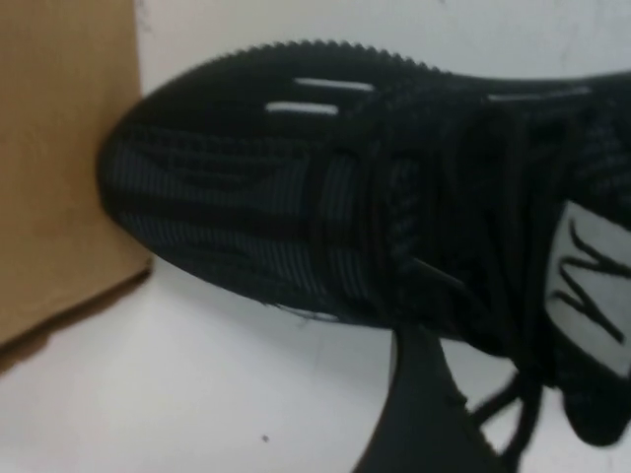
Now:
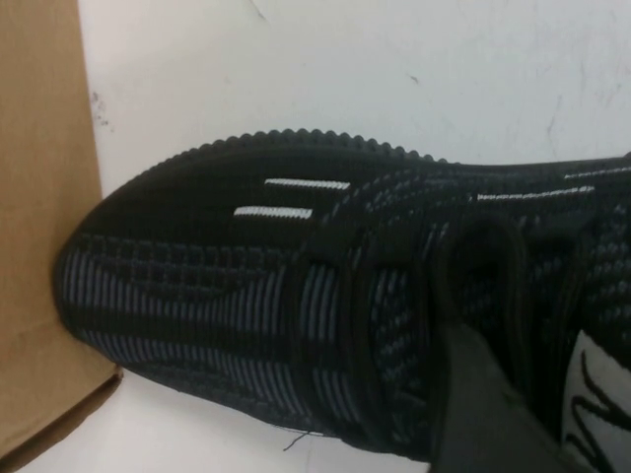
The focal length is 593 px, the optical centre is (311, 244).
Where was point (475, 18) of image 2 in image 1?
out of view
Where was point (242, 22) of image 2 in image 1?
out of view
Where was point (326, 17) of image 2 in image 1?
out of view
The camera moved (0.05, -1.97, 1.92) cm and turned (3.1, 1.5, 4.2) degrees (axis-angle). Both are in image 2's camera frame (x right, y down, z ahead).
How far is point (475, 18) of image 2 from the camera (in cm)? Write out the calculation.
Same point in image 1: out of view, so can't triangulate
Depth by eye: about 19.1 cm
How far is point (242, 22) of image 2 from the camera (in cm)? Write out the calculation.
Same point in image 1: out of view, so can't triangulate
Depth by eye: about 20.8 cm
